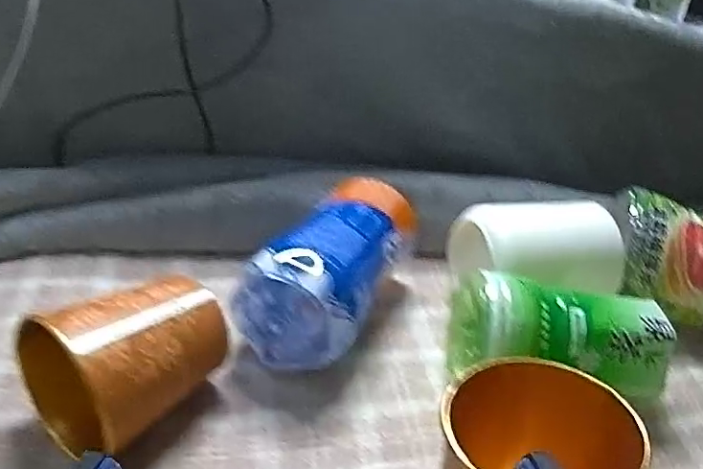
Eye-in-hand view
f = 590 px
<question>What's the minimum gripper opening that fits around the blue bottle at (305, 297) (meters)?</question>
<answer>0.061</answer>
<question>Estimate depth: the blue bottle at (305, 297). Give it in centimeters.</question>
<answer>27.1</answer>
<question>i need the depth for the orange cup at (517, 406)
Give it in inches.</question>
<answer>8.2</answer>
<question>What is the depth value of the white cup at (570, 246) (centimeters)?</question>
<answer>32.5</answer>
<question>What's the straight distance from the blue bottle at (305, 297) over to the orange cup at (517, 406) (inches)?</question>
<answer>4.3</answer>
